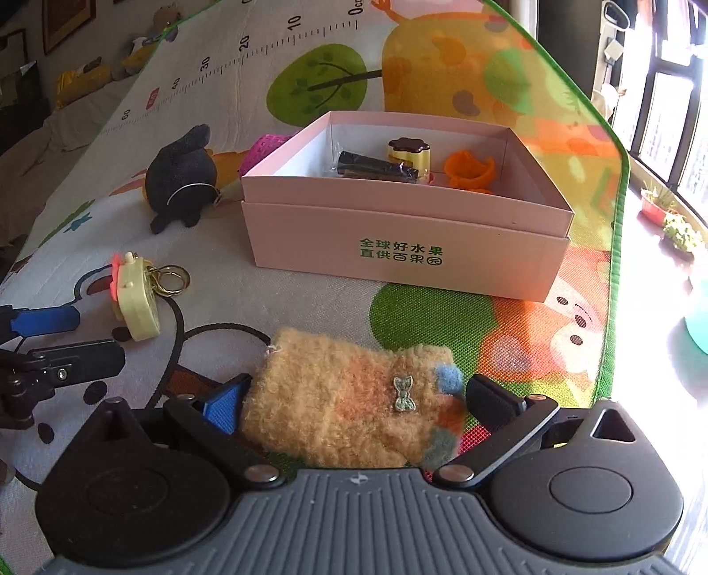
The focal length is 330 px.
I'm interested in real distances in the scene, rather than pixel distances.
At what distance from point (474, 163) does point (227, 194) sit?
0.843 feet

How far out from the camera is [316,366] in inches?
5.27

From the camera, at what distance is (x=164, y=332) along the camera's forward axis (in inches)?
7.09

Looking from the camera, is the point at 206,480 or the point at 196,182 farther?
the point at 196,182

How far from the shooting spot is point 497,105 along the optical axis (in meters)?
0.337

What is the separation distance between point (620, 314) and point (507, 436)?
0.196 m

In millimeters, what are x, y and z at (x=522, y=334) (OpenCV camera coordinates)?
(96, 22, 177)

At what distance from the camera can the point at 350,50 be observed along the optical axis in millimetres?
365

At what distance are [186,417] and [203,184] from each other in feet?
0.831

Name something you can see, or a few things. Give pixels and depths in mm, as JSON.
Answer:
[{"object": "fuzzy mitten", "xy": [349, 397], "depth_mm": 131}, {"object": "pink box", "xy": [398, 247], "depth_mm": 187}]

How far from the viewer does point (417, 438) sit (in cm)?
12.0

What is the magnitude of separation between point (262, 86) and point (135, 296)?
424 mm

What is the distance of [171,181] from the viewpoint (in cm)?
23.8

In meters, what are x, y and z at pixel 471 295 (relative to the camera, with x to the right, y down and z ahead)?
(0.071, -0.001, 0.200)

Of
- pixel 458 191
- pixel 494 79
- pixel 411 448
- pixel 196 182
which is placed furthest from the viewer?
pixel 494 79

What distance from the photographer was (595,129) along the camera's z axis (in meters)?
0.303

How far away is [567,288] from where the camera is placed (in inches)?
8.23
